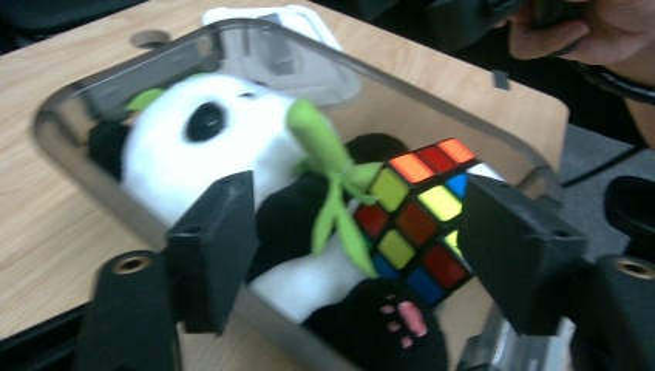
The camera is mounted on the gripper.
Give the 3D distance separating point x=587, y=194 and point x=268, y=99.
146.8 cm
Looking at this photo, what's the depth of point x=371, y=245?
17.2 cm
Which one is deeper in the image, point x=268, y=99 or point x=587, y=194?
Point x=587, y=194
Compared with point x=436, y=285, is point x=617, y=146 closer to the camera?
No
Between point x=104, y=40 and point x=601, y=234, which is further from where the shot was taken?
Point x=601, y=234
